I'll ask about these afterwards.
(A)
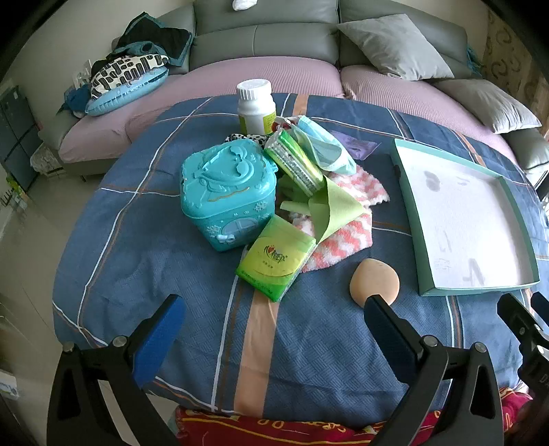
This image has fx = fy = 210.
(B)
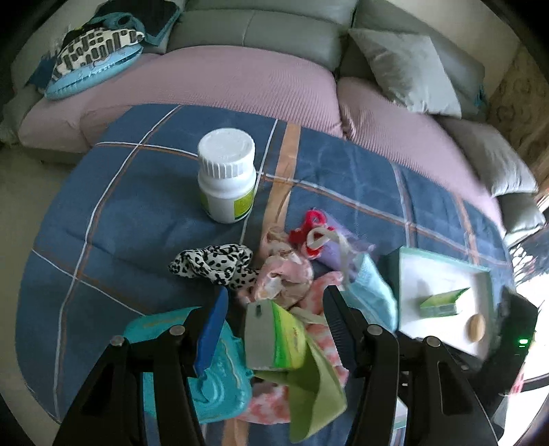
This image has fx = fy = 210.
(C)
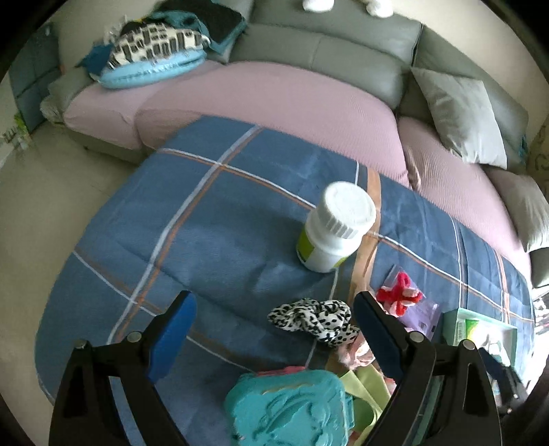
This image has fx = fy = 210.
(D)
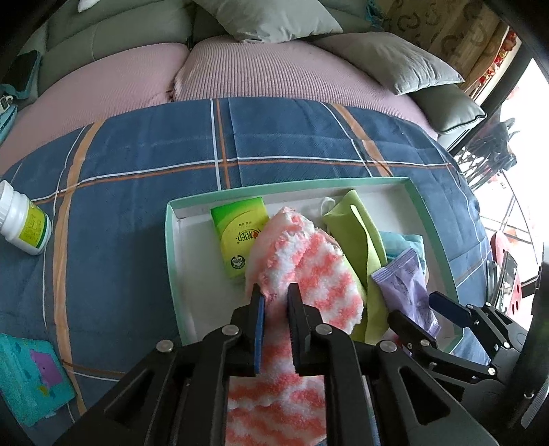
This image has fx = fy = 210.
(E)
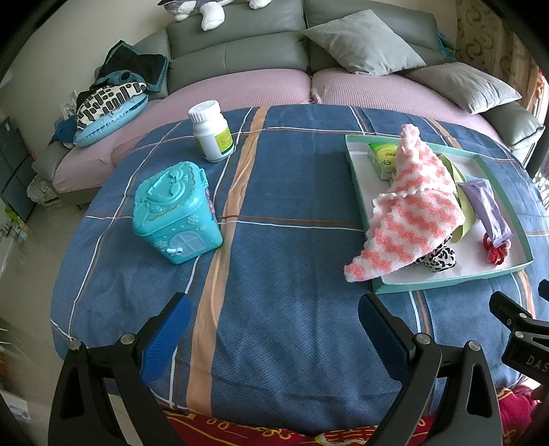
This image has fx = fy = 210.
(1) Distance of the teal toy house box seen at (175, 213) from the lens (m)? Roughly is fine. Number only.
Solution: 0.17
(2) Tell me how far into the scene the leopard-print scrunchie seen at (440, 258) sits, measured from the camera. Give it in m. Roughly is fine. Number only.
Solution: 0.16
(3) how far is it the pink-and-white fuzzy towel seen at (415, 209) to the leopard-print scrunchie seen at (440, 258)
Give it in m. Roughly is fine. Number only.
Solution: 0.06
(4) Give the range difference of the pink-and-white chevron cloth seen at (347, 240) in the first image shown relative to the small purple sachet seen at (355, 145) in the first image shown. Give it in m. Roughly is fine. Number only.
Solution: -0.07
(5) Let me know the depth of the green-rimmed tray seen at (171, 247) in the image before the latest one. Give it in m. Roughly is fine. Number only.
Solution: 0.15
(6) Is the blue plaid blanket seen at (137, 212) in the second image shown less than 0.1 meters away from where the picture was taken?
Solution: Nope
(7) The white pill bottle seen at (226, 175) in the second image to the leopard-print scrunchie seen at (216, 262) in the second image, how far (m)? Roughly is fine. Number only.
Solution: 0.07
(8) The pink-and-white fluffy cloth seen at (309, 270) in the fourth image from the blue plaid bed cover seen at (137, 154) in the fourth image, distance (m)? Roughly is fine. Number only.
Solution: 0.23
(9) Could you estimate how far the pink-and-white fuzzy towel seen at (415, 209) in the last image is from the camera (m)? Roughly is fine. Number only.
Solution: 0.15
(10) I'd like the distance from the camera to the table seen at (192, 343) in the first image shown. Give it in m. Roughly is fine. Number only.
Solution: 0.17
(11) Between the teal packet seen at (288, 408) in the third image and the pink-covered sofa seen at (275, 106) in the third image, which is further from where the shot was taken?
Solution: pink-covered sofa
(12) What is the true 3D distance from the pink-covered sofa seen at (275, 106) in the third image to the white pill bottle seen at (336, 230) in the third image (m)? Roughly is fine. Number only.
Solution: 0.40
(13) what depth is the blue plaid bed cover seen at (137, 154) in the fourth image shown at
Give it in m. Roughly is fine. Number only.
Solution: 0.20
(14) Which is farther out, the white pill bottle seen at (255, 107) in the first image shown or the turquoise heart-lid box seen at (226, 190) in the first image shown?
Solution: white pill bottle
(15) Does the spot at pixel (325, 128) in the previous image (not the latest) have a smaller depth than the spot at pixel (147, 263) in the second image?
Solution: Nope
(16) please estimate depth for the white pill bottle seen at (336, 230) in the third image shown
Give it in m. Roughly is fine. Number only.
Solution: 0.16
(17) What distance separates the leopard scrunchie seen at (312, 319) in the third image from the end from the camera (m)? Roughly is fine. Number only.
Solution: 0.15
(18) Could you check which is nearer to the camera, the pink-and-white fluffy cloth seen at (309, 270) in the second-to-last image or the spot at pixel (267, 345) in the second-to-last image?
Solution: spot at pixel (267, 345) in the second-to-last image
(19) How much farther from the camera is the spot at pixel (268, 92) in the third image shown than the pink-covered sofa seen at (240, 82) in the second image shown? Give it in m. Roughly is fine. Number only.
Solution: 0.06
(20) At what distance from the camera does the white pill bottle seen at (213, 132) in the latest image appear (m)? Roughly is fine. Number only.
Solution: 0.29
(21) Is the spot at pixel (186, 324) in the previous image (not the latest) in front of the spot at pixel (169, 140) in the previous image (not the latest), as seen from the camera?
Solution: Yep
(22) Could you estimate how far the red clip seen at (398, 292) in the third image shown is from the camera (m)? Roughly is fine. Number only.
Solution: 0.19
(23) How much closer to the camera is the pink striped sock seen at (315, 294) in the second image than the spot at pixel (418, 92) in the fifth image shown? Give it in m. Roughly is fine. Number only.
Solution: 0.26
